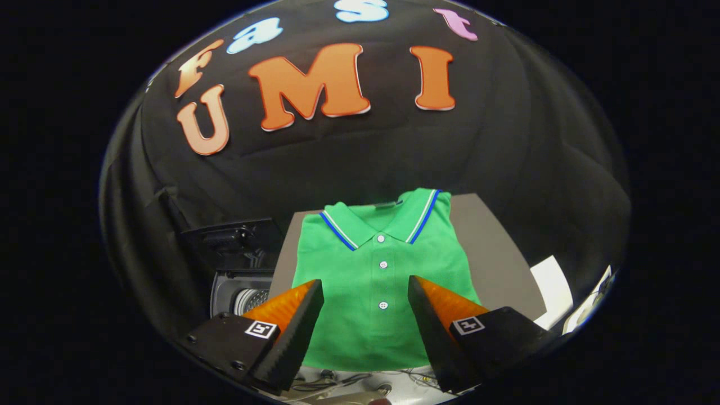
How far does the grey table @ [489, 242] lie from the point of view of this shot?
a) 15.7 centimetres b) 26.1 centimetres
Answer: b
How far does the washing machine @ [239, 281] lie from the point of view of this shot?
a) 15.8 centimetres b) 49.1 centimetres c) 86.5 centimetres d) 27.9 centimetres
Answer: b
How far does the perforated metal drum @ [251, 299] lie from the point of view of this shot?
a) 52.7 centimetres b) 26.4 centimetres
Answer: a
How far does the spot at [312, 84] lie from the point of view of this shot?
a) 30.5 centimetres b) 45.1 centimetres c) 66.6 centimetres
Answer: b
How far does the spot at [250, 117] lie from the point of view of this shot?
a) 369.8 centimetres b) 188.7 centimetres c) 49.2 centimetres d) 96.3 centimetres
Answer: c
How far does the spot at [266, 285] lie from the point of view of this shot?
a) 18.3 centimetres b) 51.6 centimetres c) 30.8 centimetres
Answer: b
